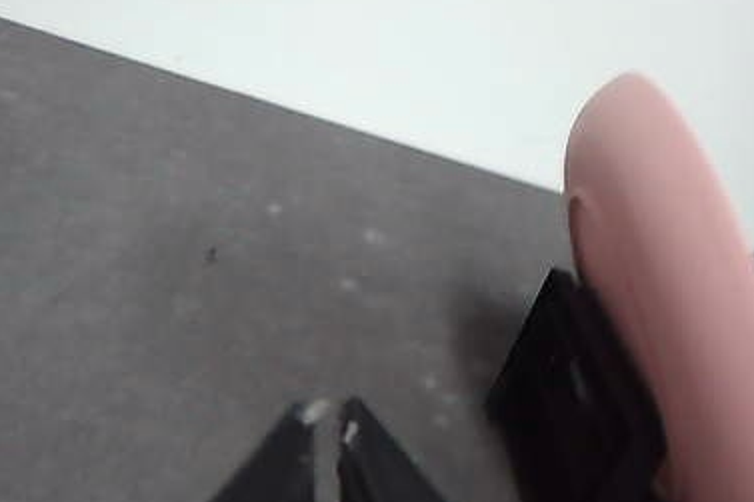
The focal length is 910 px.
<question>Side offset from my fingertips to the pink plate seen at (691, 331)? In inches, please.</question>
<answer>4.2 inches to the right</answer>
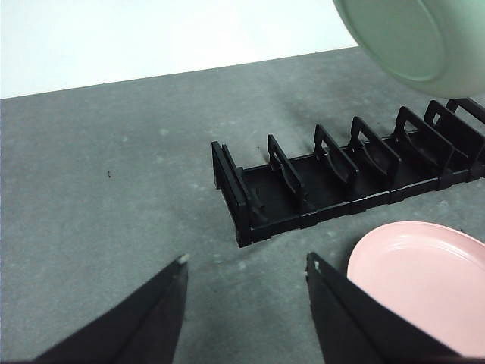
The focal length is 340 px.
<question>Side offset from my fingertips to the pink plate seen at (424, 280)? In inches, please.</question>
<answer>7.7 inches to the right</answer>
